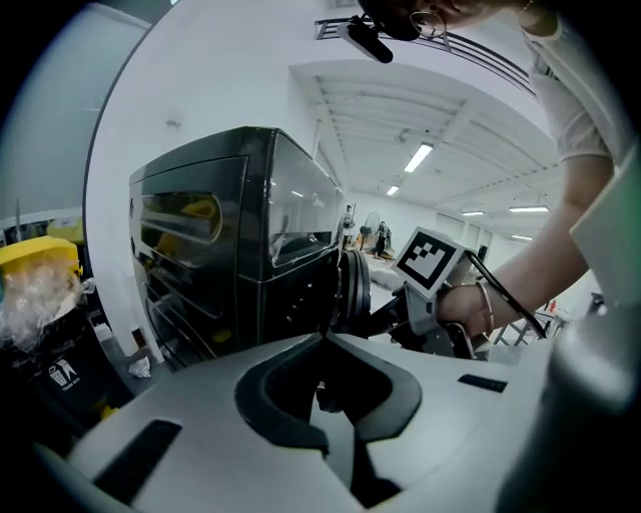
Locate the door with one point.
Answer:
(354, 292)

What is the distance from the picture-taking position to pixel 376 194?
221.39 inches

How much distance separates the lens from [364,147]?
298.5cm

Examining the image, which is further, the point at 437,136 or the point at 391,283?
the point at 391,283

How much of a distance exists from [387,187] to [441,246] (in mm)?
6096

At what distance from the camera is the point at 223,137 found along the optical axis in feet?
0.375

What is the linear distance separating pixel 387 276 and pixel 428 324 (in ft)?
10.402

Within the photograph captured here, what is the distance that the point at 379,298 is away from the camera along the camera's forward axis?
2.561 metres

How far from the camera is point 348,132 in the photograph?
2.522 m

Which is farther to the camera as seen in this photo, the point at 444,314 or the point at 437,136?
the point at 437,136

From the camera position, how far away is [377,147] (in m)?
2.839

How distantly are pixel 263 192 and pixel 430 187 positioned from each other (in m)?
5.737

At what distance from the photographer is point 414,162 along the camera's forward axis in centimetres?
242.5

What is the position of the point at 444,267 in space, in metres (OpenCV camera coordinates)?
(0.122, 0.009, 0.125)

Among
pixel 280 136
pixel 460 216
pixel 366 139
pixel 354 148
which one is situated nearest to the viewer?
pixel 280 136

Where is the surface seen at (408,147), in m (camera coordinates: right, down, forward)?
(1.783, -2.275, 2.449)

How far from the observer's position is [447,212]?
5236 millimetres

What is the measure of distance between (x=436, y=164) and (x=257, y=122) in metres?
3.760
